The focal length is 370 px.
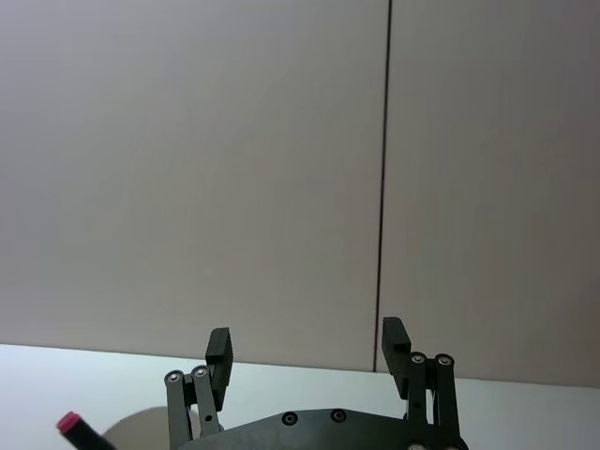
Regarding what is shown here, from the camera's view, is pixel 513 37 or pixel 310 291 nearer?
pixel 513 37

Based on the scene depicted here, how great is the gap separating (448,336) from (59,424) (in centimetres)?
44.8

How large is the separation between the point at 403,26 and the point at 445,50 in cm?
5.5

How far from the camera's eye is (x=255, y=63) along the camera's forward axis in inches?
17.52

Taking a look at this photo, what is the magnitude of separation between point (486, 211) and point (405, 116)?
154 millimetres

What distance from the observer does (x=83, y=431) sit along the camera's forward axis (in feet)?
0.815

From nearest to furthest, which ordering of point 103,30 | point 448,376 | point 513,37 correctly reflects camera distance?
point 448,376, point 513,37, point 103,30

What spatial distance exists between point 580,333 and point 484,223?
19.9 cm

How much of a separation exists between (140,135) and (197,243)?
0.162 meters

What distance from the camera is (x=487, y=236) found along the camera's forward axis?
462 millimetres

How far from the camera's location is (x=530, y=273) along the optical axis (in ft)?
1.529

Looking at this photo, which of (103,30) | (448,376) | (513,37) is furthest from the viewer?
(103,30)

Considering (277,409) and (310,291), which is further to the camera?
(310,291)

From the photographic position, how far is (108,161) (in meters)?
0.502

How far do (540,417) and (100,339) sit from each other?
626 millimetres

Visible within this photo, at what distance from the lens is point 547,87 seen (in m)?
0.409

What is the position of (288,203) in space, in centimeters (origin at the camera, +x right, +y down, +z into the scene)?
(-1.3, -2.8, 48.5)

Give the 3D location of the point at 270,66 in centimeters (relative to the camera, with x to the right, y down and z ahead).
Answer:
(-3.3, -19.2, 44.3)

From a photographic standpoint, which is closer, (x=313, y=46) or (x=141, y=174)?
(x=313, y=46)

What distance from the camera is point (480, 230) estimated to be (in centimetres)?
46.1

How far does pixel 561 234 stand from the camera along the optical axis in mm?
448

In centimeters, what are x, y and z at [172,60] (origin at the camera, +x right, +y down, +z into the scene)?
(-15.5, -20.5, 45.6)

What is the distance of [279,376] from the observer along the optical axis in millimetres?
523
